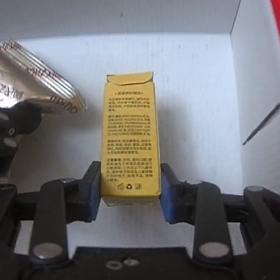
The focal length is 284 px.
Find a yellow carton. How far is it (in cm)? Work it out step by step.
Location: (130, 132)
Opposite edges: (101, 139), (159, 138)
Size in the image = sqrt((159 - 101)^2 + (139 - 138)^2) = 58 px
True size ≈ 2.6 cm
Distance = focal length * true size / size in the image = 284 * 2.6 / 58 = 12.7 cm
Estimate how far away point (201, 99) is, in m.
0.205
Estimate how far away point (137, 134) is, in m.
0.130
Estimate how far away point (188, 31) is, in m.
0.222
